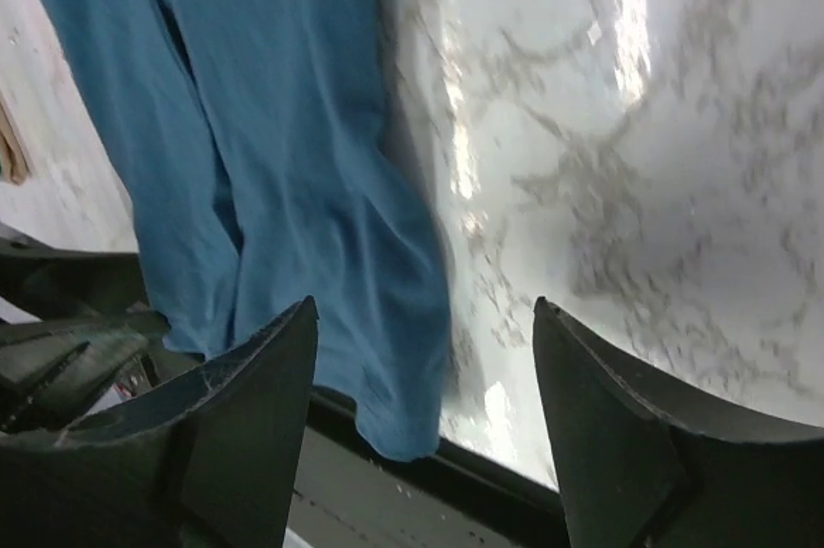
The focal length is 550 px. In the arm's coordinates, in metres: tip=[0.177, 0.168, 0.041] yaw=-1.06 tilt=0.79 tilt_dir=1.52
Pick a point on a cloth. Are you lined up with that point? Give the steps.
Cloth: at (215, 19)
Spot straight below the gripper: (485, 271)
Offset right in the picture ≈ -0.107 m
Offset up in the picture ≈ 0.067 m
Picture right, in the arm's axes = (cos(yaw), sin(yaw)) = (cos(-1.06), sin(-1.06)) = (0.489, -0.872)
Picture up, in the arm's axes = (-sin(yaw), cos(yaw)) = (0.872, 0.489)
Move = offset right · picture right + offset up · picture up = -0.107 · (0.489, -0.872) + 0.067 · (0.872, 0.489) = (0.006, 0.126) m
New position = tip + move = (0.177, 0.168) + (0.006, 0.126) = (0.183, 0.294) m
Length of the move = √(0.006² + 0.126²) = 0.126 m
Lined up (within 0.02 m)? 0.126 ≥ 0.02, so no
